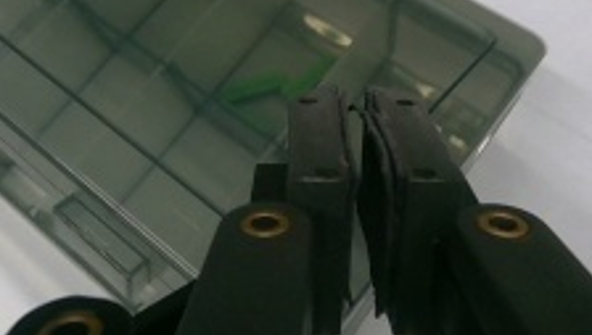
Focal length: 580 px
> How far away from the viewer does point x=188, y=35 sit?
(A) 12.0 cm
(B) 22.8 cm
(B) 22.8 cm
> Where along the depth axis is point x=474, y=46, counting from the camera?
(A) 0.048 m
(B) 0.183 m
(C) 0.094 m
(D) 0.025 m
(B) 0.183 m
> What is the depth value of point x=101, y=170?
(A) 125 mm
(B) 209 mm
(B) 209 mm
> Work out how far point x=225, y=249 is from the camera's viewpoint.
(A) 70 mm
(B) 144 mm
(A) 70 mm
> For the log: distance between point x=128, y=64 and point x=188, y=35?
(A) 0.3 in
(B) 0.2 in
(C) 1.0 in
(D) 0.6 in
(C) 1.0 in
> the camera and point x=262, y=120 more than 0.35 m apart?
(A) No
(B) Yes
(A) No
